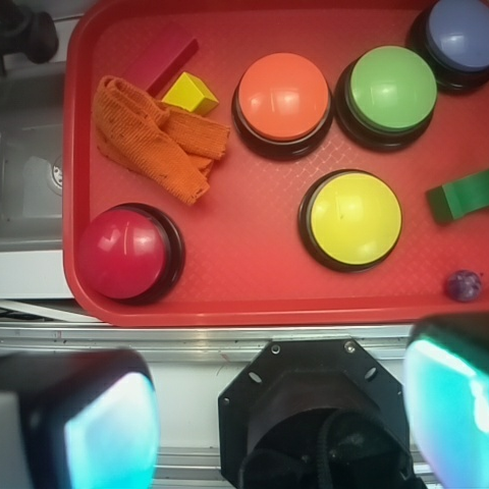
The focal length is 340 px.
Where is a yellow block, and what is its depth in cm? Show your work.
Pixel: (189, 94)
Edge pixels: (172, 83), (209, 111)
Span in the image = √((209 − 172)² + (111 − 83)²) = 46 px
Actual span ≈ 3.6 cm
Depth = focal length × actual span / span in the image = 340 × 3.6 / 46 = 26.6 cm
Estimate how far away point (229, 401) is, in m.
0.257
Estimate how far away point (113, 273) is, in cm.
26.1
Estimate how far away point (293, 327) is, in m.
0.287
